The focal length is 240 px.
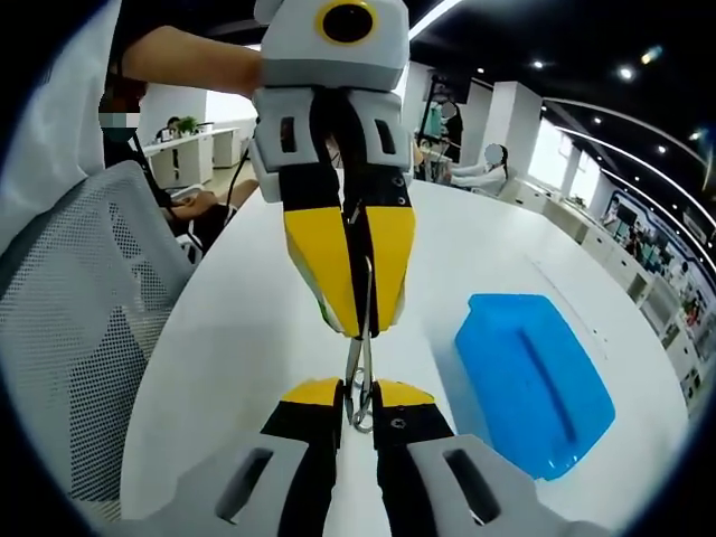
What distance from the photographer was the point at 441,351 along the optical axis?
0.199 meters

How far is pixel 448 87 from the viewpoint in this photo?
1358 mm

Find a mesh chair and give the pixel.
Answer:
(78, 314)

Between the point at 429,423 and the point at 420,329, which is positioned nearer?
the point at 429,423

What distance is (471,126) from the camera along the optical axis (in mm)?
3557

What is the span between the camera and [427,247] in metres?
0.356

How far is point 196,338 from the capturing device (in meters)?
0.163

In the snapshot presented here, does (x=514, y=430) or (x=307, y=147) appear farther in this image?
(x=514, y=430)

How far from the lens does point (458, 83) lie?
50.17 inches

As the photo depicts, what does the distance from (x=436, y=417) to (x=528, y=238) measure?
638 millimetres

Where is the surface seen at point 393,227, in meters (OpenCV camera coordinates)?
(0.013, -0.018, 0.088)

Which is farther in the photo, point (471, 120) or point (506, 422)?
point (471, 120)

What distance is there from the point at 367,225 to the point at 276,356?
0.137 meters

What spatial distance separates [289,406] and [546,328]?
0.261 metres

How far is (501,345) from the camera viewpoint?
14.5 centimetres

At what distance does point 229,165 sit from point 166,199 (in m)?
3.538

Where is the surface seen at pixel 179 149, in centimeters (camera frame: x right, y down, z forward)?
(-250.2, -172.7, 221.3)

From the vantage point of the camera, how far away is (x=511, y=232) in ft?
1.717
